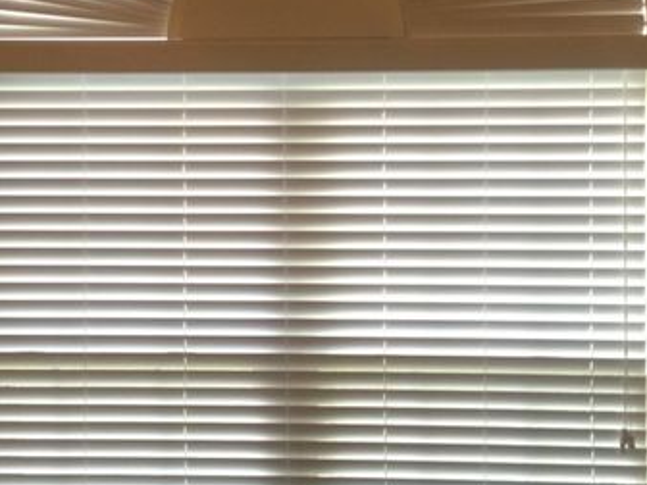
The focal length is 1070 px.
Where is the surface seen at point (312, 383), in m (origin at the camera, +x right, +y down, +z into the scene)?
(-0.02, 0.31, 2.39)

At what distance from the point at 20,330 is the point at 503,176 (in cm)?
112

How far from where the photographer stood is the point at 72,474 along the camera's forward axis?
2.40 meters

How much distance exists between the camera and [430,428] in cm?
239

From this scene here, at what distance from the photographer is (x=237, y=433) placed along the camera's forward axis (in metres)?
2.40

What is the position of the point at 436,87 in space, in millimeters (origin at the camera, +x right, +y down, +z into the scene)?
(246, -339, 2339)

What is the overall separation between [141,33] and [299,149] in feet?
1.40

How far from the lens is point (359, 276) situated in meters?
2.37

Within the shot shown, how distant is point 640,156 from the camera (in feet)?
7.70

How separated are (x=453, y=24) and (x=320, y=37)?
0.29 m

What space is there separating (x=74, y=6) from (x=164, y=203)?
1.55ft

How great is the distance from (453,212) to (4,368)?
1054 mm

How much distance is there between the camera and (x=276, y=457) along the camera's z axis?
2398 millimetres

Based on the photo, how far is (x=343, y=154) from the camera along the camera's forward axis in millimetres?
2350

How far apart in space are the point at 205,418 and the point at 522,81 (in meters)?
1.02

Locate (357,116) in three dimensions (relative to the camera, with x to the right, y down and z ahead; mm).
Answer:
(74, -277, 2344)

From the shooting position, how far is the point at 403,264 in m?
2.36

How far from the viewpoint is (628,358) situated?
2.38 metres
